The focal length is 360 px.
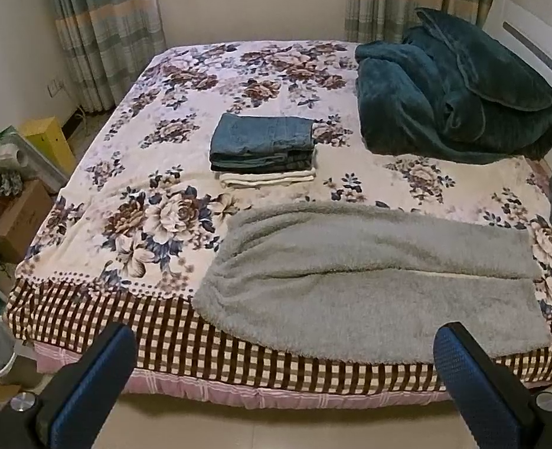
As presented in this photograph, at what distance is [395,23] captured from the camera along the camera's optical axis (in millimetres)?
1811

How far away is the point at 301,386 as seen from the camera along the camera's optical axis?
72.4 centimetres

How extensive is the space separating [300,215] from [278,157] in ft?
0.615

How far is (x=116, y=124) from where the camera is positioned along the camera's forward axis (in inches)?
56.33

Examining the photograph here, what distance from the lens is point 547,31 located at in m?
1.095

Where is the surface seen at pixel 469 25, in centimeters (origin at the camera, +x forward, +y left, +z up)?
(121.2, -82.9, 85.2)

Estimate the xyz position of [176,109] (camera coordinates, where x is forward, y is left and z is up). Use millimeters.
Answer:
(1437, 423, 485)

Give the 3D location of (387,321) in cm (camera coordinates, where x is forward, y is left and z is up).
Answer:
(76.8, -25.1, -22.1)

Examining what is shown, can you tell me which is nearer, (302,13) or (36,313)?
(36,313)

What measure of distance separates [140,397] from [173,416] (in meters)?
0.140

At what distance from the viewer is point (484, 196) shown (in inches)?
41.24

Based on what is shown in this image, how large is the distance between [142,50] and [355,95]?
1526 mm

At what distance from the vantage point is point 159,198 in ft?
3.553

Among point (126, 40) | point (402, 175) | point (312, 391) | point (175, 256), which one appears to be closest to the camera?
point (312, 391)

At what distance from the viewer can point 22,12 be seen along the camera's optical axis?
5.031 ft

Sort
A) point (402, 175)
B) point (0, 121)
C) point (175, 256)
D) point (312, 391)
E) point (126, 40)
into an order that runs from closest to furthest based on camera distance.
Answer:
point (312, 391) → point (175, 256) → point (402, 175) → point (0, 121) → point (126, 40)

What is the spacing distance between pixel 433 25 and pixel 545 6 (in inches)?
24.16

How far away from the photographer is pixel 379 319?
0.773 meters

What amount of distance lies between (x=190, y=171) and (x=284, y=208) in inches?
13.86

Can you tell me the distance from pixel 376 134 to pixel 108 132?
1.097m

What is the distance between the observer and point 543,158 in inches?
46.33

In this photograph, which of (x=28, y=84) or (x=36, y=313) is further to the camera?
(x=28, y=84)

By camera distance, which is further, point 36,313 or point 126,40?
point 126,40
